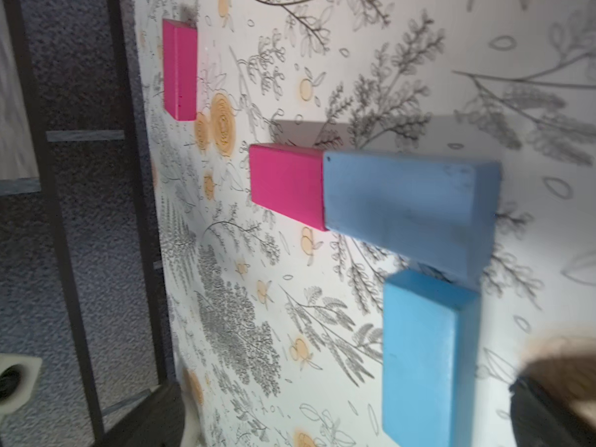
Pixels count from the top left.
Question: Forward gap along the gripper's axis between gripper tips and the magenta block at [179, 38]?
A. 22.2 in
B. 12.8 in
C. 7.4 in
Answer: C. 7.4 in

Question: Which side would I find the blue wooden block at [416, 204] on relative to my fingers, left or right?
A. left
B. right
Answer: B. right

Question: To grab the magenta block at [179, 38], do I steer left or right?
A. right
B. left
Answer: B. left

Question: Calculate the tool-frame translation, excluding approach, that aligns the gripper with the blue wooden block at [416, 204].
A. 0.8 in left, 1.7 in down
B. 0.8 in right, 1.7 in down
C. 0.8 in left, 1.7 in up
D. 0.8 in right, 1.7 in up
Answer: D. 0.8 in right, 1.7 in up

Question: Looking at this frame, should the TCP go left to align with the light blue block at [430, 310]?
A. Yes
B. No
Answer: B. No

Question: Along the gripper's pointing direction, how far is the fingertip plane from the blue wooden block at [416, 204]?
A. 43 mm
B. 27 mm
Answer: B. 27 mm

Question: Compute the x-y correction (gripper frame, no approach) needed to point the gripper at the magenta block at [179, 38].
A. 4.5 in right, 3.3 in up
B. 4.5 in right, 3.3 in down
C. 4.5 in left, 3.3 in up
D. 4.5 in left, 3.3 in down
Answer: C. 4.5 in left, 3.3 in up

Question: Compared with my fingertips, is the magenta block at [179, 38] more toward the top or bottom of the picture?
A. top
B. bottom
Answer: A. top

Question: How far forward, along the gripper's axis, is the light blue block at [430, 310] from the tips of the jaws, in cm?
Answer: 1.6 cm

